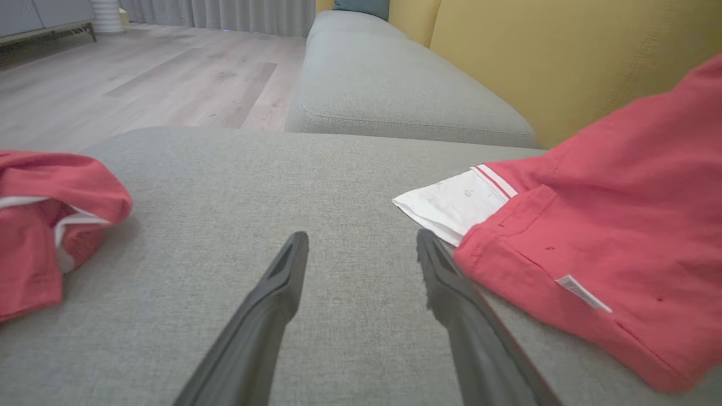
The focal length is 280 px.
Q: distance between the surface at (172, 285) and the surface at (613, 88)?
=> ~739 millimeters
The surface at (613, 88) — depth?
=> ~501 millimeters
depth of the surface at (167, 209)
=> ~219 millimeters
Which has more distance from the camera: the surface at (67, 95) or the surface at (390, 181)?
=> the surface at (67, 95)
